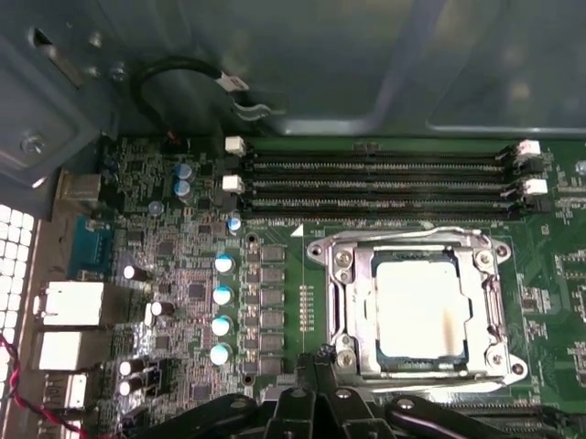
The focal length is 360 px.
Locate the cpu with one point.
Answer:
[417, 304]

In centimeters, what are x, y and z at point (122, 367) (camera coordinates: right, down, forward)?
(-7.5, 6.3, 15.9)

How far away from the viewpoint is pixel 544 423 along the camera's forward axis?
16.2 centimetres

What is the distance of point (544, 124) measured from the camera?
0.623 feet

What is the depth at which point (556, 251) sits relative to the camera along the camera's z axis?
18.7cm

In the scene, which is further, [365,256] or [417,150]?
[417,150]

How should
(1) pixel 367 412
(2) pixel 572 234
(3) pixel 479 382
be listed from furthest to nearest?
(2) pixel 572 234 → (3) pixel 479 382 → (1) pixel 367 412

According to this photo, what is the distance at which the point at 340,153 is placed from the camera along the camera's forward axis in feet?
0.64

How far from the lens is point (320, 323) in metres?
0.18

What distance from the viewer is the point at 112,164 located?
0.625ft

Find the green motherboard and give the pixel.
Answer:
(166, 265)

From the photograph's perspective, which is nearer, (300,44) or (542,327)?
(300,44)

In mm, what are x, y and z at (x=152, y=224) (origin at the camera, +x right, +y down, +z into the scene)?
(-72, 0, 187)

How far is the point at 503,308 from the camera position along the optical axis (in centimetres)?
17.4

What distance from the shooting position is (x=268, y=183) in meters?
0.19

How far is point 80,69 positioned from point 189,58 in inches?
1.56

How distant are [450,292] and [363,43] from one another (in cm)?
11.8

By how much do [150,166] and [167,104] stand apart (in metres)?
0.04

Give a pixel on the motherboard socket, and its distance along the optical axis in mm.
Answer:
(341,302), 174 mm

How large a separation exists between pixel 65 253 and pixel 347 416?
14.2 centimetres
